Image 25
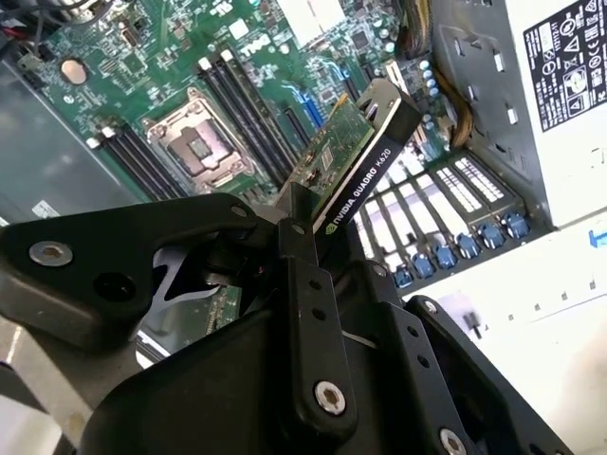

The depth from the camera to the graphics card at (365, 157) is 12.4cm.
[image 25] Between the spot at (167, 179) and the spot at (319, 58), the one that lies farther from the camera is the spot at (167, 179).
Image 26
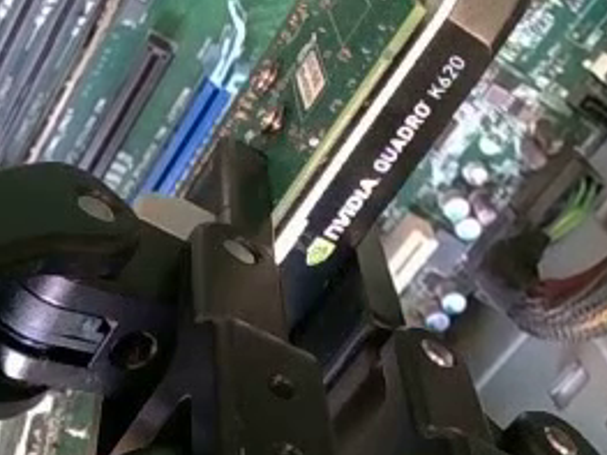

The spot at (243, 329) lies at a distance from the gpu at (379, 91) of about 4.3cm.
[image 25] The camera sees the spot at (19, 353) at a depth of 6.1cm.
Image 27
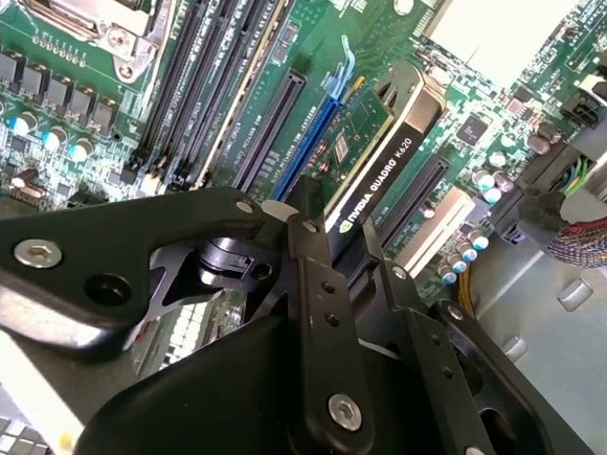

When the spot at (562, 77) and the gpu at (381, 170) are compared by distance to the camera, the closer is the gpu at (381, 170).
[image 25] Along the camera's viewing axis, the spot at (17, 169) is 28.1cm out.
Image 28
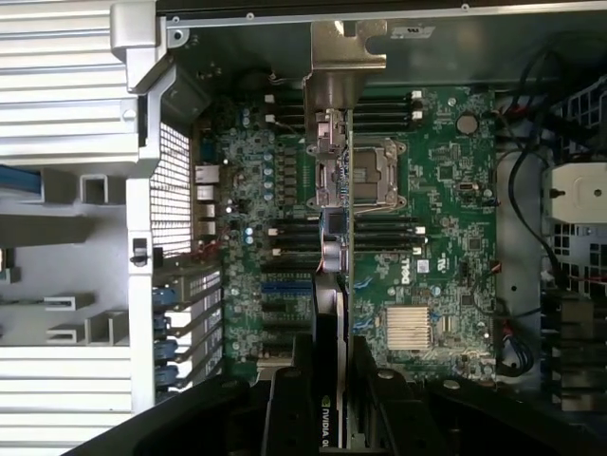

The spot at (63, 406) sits 43.7cm from the camera.
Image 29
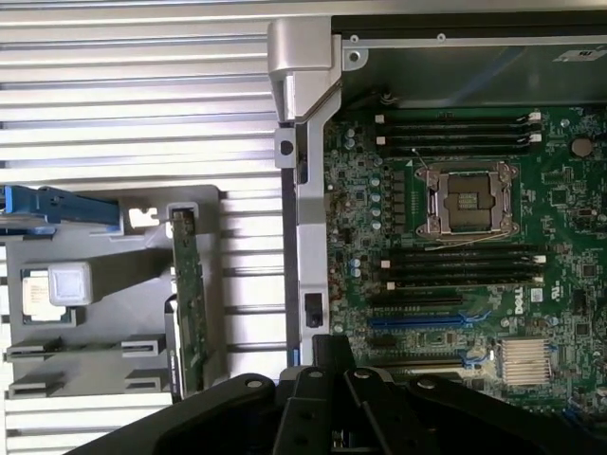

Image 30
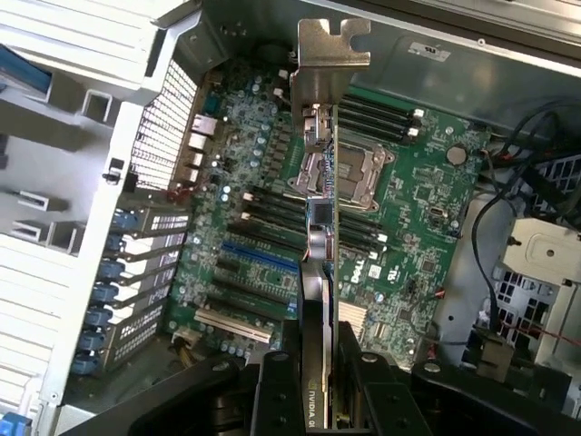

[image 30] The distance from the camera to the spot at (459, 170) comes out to 38.2cm.
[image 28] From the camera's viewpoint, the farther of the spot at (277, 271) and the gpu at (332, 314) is the spot at (277, 271).
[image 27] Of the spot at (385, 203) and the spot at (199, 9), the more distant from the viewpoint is the spot at (385, 203).
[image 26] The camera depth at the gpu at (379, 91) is 12.5cm.
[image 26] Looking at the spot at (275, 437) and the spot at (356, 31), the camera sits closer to the spot at (275, 437).
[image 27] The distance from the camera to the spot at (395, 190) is 21.5cm.
